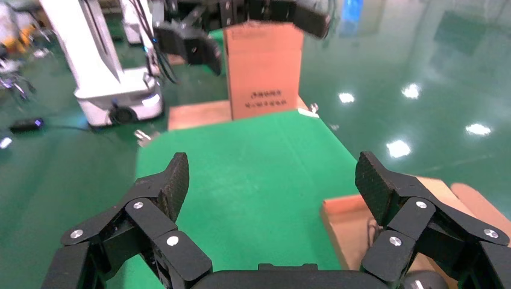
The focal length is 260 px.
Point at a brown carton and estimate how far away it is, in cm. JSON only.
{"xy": [263, 71], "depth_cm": 142.2}
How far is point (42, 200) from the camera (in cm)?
153.7
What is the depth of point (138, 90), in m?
1.95
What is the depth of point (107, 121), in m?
2.05
